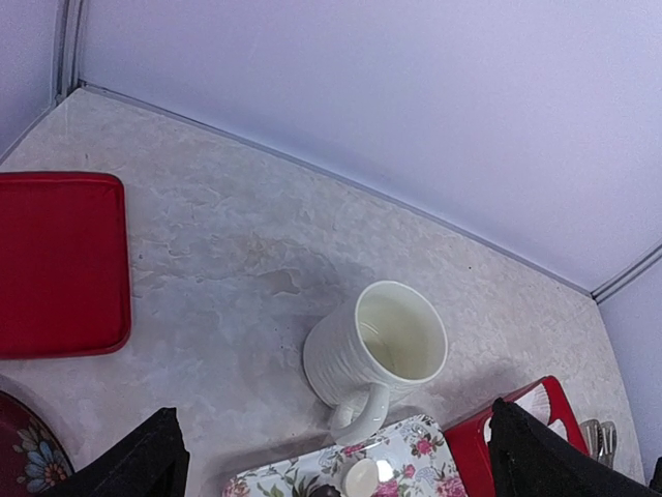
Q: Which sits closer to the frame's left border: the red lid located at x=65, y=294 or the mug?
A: the red lid
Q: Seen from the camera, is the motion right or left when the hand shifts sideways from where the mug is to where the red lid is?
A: left
